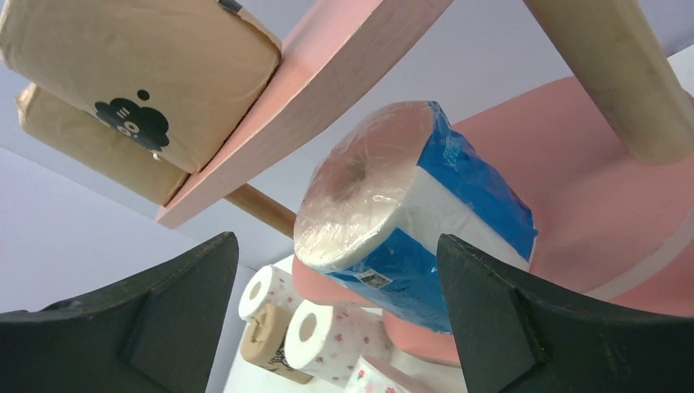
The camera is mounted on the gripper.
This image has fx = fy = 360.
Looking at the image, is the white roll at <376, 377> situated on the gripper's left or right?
right

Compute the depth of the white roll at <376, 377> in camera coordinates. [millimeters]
362

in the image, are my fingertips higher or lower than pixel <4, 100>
lower

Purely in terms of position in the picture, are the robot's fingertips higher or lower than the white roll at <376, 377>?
higher

